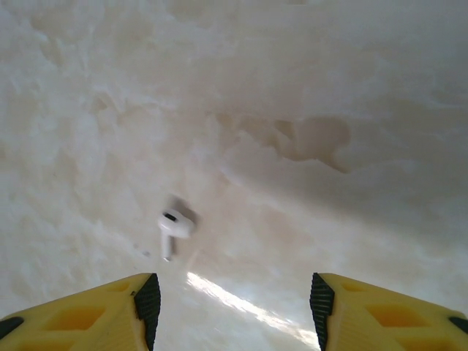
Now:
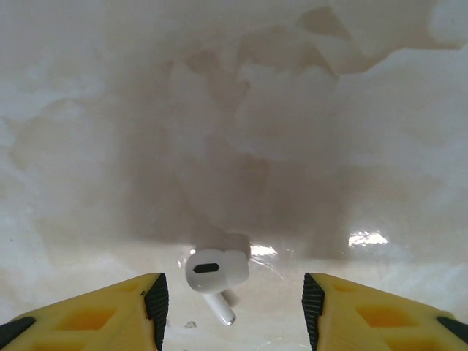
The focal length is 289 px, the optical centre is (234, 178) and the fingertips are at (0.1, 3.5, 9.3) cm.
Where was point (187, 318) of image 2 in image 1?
[146, 248]
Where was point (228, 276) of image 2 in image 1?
[178, 228]
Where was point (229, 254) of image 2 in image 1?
[186, 219]
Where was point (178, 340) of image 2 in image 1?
[135, 259]
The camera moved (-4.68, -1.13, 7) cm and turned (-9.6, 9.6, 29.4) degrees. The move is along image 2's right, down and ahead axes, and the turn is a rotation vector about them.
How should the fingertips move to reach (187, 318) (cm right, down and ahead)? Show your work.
In image 1: (146, 248)
Lens distortion: small
Corrected for the turn = (146, 248) rotated by (9.6, -9.6, -29.4) degrees = (132, 249)
Shift in y = 249 - 318 = -69 px
Pixels from centre = 249 - 178 = 71 px
Depth = (focal length · move down - pixels from centre · move ahead) / shift = (289 · (-1.13) - 71 · 7) / (-69) = (-326.57 - 497) / (-69) = -823.57 / (-69) = 11.9 cm
Right of the camera = (x - centre x) · depth / focal length = (187 - 234) · 11.9 / 289 = -1.9 cm
Down from the camera = (y - centre y) · depth / focal length = (318 - 178) · 11.9 / 289 = 5.8 cm
Offset = (right, down, depth) - fingertips = (-1.9, 5.8, 11.9) - (0.1, 3.5, 9.3) = (-2.0, 2.3, 2.6) cm
Between the fingers? no
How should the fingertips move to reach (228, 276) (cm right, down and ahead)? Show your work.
In image 1: (178, 228)
Lens distortion: small
Corrected for the turn = (178, 228) rotated by (9.6, -9.6, -29.4) degrees = (150, 216)
Shift in x = 150 - 228 = -78 px
Pixels from centre = 150 - 234 = -84 px
Depth = (focal length · move right - pixels from centre · move ahead) / shift = (289 · (-4.68) - (-84) · 7) / (-78) = (-1352.52 - (-588)) / (-78) = -764.52 / (-78) = 9.8 cm
Right of the camera = (x - centre x) · depth / focal length = (228 - 234) · 9.8 / 289 = -0.2 cm
Down from the camera = (y - centre y) · depth / focal length = (276 - 178) · 9.8 / 289 = 3.3 cm
Offset = (right, down, depth) - fingertips = (-0.2, 3.3, 9.8) - (0.1, 3.5, 9.3) = (-0.3, -0.2, 0.5) cm
Between the fingers? yes
